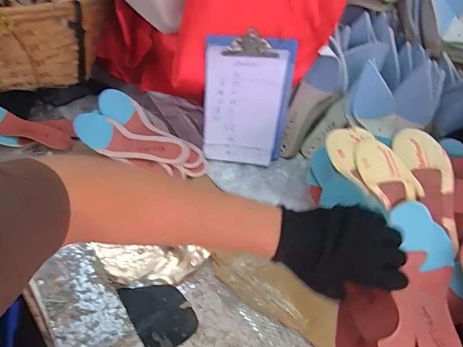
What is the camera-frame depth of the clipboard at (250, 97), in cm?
64.9
